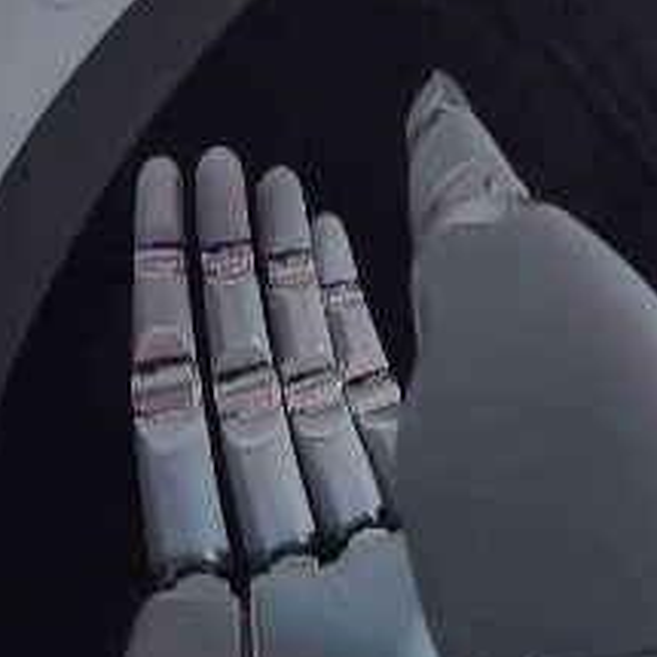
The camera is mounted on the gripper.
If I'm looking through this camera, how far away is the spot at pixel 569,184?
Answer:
It's about 732 mm away.
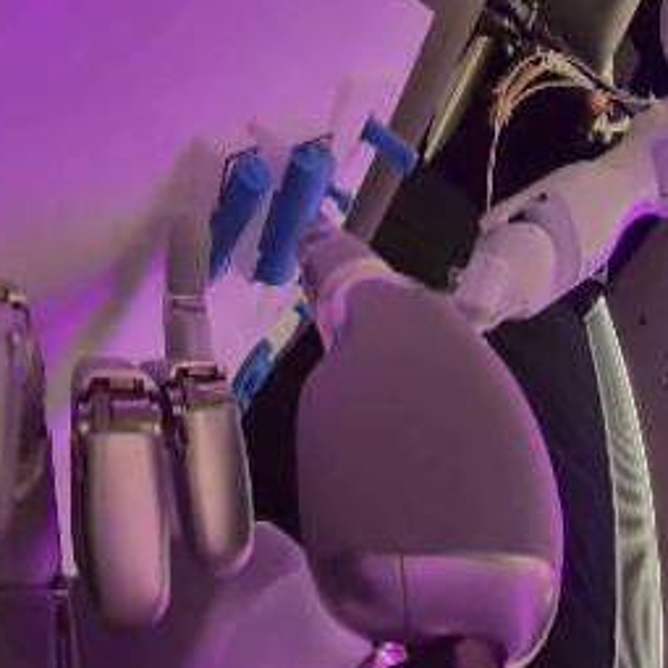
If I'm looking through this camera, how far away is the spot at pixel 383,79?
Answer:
It's about 246 mm away.
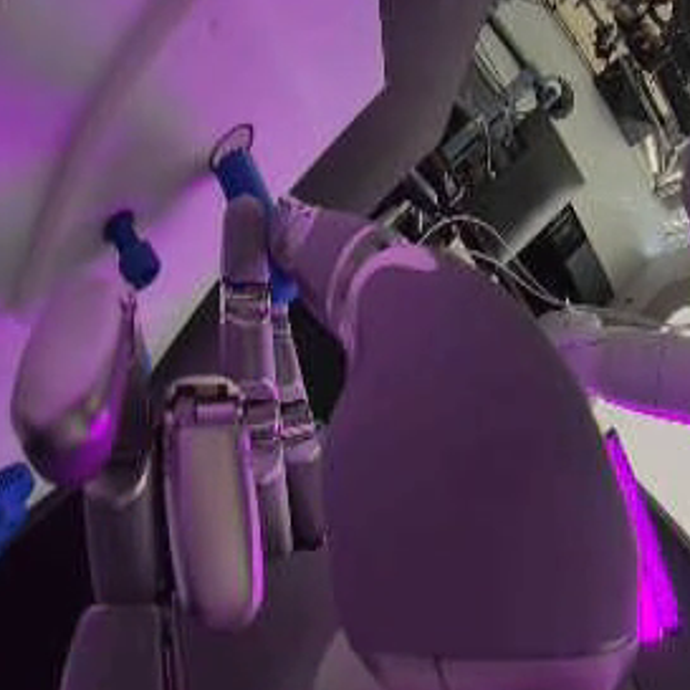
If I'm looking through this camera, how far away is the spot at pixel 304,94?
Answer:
It's about 142 mm away.
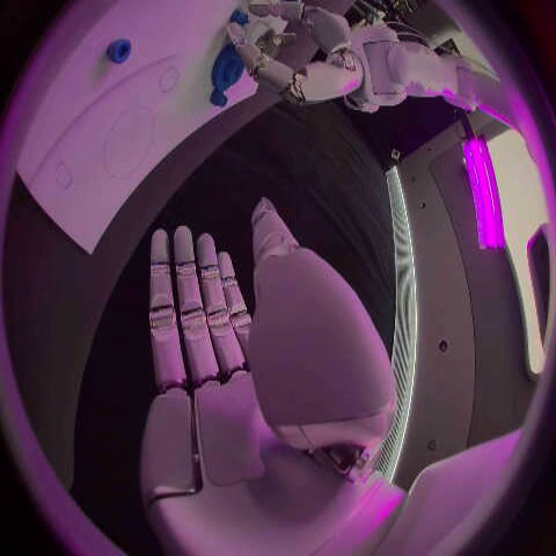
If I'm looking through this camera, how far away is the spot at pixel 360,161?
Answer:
It's about 1435 mm away.
